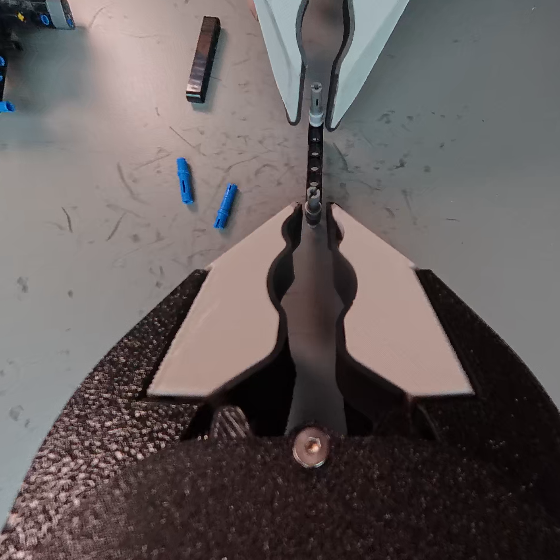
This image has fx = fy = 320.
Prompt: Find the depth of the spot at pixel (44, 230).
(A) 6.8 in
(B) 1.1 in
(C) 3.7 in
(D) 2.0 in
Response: (A) 6.8 in

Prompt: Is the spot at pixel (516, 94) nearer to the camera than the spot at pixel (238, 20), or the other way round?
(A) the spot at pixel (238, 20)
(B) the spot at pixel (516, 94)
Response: (B) the spot at pixel (516, 94)

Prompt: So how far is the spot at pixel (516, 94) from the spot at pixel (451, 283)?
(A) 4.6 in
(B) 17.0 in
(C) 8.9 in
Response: (A) 4.6 in

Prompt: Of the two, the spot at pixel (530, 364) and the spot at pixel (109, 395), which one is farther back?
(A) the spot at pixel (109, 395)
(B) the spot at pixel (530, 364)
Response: (B) the spot at pixel (530, 364)

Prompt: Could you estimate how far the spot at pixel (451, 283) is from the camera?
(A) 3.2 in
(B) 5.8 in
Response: (B) 5.8 in

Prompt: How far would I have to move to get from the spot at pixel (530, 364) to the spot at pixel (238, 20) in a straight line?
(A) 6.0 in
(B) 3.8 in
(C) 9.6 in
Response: (C) 9.6 in

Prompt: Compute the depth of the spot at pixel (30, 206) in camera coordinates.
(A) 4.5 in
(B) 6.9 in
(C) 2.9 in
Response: (B) 6.9 in

